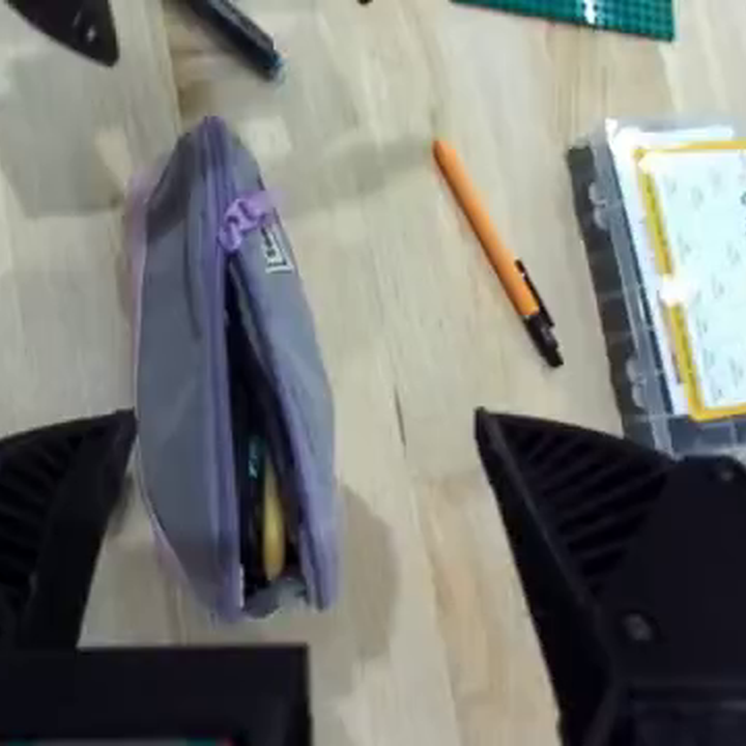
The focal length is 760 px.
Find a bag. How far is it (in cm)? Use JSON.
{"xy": [237, 438], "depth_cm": 30.3}
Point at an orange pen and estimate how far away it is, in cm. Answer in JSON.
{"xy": [508, 268], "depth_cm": 42.7}
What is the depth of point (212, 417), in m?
0.29
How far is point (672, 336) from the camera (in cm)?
41.6
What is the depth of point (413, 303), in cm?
41.7
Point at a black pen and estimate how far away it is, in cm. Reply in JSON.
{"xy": [245, 38], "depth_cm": 40.4}
